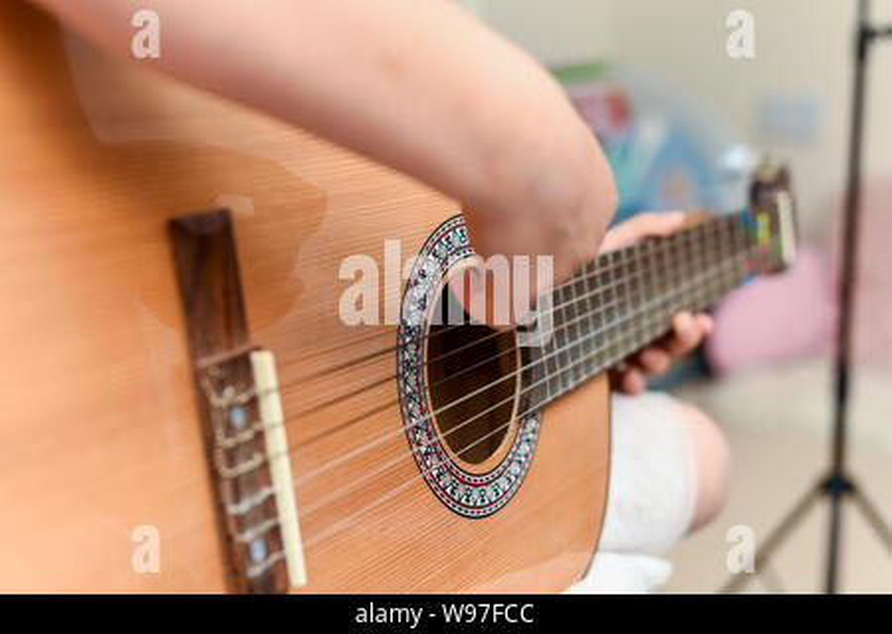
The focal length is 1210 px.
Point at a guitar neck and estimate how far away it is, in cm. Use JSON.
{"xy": [643, 298], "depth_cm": 85.7}
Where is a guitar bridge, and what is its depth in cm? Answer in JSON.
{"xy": [238, 413], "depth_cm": 59.2}
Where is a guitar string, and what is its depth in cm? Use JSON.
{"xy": [460, 397], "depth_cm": 71.1}
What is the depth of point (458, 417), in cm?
70.8
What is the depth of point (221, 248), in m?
0.59
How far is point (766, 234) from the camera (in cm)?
101.1
